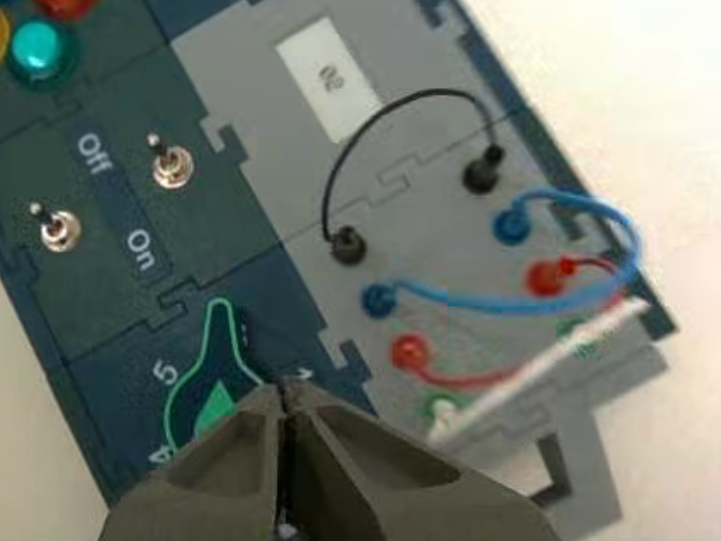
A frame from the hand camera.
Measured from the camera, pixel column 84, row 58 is 299 mm away.
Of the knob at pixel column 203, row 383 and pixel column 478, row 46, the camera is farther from pixel column 478, row 46.
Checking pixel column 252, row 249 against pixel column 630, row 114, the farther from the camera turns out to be pixel column 630, row 114.
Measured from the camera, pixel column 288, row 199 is 291 mm away.
